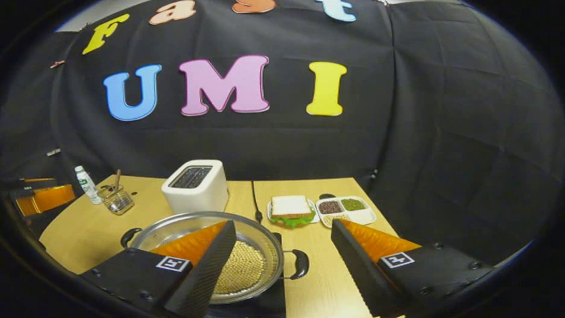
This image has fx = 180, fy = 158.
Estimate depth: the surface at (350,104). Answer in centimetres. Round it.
Approx. 69 centimetres.
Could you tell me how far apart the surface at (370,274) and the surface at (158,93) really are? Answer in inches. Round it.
Approx. 33 inches.
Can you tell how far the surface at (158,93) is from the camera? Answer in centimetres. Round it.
Approx. 57 centimetres.
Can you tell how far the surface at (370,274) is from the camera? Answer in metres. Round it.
Approx. 0.06 metres.
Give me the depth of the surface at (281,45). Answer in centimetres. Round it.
Approx. 54 centimetres.
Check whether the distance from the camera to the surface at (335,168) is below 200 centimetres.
Yes.
